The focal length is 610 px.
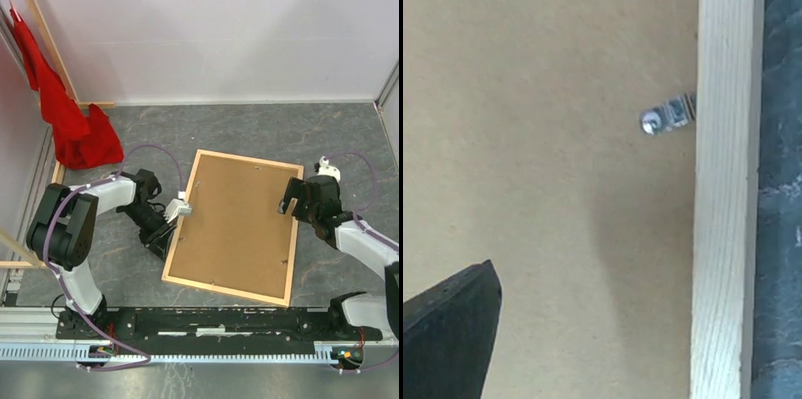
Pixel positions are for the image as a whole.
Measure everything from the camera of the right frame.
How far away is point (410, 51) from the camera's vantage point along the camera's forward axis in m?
0.218

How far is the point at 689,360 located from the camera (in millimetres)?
188

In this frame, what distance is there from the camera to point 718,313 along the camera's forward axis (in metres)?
0.172

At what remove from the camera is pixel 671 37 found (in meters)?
0.183

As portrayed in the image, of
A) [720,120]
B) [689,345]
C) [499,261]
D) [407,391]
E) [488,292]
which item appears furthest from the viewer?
[499,261]

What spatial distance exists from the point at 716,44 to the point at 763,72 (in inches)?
0.74

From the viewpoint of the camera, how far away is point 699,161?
0.557 feet

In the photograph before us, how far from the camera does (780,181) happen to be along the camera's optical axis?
174 millimetres

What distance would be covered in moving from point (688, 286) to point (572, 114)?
6.6 cm

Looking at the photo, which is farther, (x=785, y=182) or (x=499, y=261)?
(x=499, y=261)

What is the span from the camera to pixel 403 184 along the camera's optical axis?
0.223 m

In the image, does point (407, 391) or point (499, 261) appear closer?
point (407, 391)

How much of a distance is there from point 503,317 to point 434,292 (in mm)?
90

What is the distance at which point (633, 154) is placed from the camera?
0.191 metres

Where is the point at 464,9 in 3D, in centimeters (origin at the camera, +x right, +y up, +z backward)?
(-4.5, 6.3, -20.9)

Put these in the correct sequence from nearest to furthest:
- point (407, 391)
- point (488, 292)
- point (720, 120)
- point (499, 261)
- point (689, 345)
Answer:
point (407, 391) → point (488, 292) → point (720, 120) → point (689, 345) → point (499, 261)

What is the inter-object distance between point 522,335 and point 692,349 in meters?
0.063

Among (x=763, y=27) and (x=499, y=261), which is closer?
(x=763, y=27)

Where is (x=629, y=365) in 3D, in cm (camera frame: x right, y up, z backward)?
(0.9, -5.4, -19.6)

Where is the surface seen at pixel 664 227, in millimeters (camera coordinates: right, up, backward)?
(20, -9, -188)

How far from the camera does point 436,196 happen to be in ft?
0.716

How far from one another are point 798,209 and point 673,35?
2.52 inches
